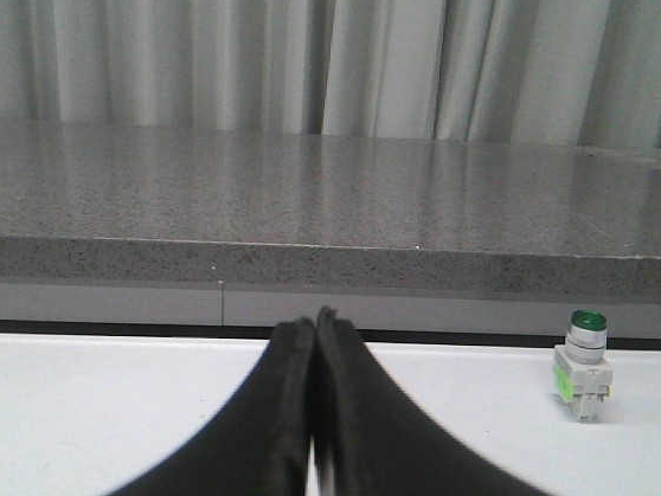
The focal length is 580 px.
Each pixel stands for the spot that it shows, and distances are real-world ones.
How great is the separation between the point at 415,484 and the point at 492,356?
0.502 metres

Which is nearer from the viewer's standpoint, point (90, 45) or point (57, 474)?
point (57, 474)

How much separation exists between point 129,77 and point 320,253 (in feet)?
2.458

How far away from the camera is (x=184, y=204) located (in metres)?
0.620

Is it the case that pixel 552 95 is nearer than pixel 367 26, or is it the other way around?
pixel 367 26

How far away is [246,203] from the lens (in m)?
0.638

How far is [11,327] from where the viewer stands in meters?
0.541

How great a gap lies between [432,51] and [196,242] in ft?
2.379

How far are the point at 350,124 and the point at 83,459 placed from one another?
0.857m

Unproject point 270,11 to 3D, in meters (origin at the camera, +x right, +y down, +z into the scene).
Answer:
(-0.111, -0.439, 1.061)

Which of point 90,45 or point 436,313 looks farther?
point 90,45

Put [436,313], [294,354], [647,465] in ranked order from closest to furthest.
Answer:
1. [294,354]
2. [647,465]
3. [436,313]

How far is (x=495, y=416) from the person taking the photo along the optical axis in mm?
457

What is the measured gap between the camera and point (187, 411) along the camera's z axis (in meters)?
0.440

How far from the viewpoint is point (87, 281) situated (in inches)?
20.45

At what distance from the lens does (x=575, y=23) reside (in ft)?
3.585

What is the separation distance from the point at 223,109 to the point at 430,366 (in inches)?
29.29

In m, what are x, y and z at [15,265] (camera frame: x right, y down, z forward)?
(-0.278, 0.016, 0.510)

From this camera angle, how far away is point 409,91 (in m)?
1.094

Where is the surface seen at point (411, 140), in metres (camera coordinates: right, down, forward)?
(0.152, -0.202, 1.087)

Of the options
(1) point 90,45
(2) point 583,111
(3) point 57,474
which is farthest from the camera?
(2) point 583,111

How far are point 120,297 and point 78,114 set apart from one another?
694mm

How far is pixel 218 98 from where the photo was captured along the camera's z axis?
109.2 centimetres
